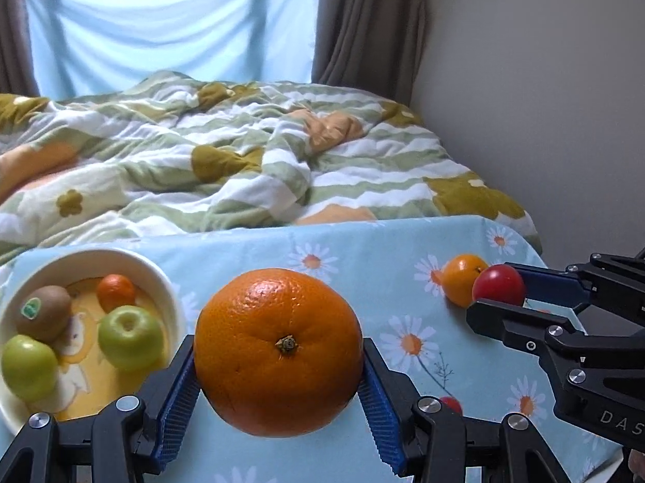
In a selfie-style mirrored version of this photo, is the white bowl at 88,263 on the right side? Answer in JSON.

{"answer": "yes"}

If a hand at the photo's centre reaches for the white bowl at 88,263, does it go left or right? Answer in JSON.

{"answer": "left"}

